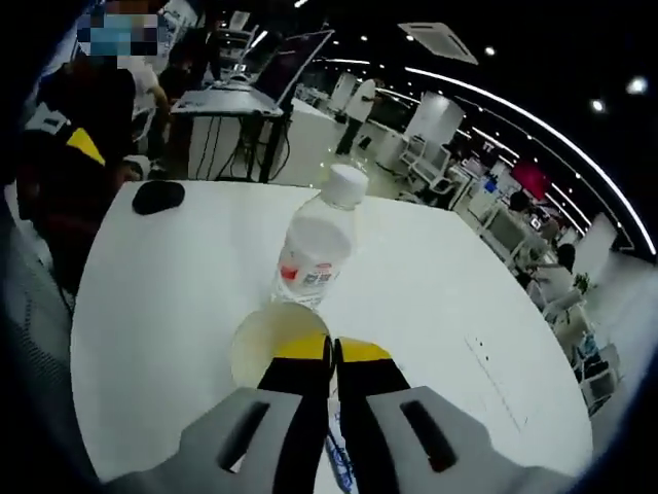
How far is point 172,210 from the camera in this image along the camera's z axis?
28.8 cm

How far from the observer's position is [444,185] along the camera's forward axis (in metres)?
2.66

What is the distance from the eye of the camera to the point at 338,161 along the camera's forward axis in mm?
3309

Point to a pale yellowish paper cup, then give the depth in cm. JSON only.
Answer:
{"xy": [265, 345], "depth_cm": 12.9}

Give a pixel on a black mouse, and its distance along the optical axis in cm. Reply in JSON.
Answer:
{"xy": [159, 196], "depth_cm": 27.1}

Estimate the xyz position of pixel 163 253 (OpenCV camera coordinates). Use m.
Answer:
(-0.229, 0.014, 0.229)

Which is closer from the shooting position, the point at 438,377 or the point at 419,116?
the point at 438,377

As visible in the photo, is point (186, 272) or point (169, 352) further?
point (186, 272)

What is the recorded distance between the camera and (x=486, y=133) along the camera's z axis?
414.6cm

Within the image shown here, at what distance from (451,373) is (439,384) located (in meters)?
0.04

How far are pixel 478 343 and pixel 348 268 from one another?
0.30 meters

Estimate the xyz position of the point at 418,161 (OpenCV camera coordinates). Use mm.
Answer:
(1194, -1143, 2713)

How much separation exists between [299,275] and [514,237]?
2.07 metres

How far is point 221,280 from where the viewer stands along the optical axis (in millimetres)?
244

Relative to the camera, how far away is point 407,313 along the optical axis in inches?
12.61

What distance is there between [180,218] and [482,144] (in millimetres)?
3789

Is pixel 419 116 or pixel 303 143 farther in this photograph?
pixel 419 116

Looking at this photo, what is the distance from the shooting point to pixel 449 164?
244.3 cm

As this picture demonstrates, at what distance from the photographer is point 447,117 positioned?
4405 mm
